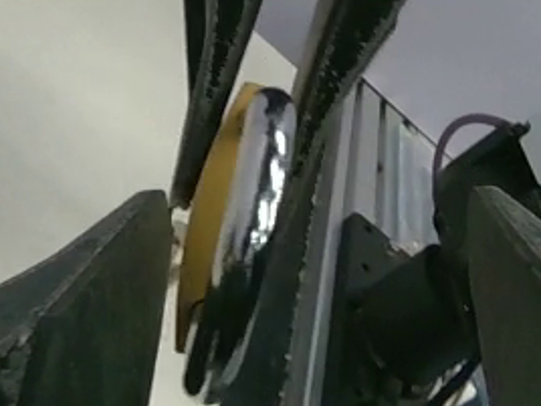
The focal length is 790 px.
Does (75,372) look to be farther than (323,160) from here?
No

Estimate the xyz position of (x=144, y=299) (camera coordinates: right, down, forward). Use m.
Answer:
(-0.019, 0.015, 0.126)

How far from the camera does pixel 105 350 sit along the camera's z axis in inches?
4.16

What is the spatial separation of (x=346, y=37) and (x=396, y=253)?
380mm

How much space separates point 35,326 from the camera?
8.8 centimetres

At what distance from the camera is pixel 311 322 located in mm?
454

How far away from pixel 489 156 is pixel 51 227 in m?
0.212

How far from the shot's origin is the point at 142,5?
518 millimetres

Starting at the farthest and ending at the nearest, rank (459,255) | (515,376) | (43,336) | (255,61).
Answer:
1. (255,61)
2. (459,255)
3. (515,376)
4. (43,336)

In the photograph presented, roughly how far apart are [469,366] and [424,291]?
0.048m

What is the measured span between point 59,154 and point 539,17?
45.0 centimetres

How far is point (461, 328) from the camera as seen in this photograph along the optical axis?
0.409 meters

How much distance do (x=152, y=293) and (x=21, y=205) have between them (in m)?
0.234

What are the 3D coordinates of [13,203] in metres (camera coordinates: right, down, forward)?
(-0.109, -0.001, 0.347)

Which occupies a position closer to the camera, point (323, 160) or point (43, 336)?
point (43, 336)

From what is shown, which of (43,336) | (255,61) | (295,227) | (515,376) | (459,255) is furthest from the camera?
(255,61)

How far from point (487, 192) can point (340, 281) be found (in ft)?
1.123

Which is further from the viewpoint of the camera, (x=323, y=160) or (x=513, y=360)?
(x=323, y=160)

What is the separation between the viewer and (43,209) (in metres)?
0.357

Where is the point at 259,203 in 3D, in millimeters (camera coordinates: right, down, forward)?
(-1, 0, 98)

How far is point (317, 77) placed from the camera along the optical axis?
172 millimetres

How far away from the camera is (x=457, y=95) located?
0.711 meters

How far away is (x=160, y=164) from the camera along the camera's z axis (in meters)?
0.433
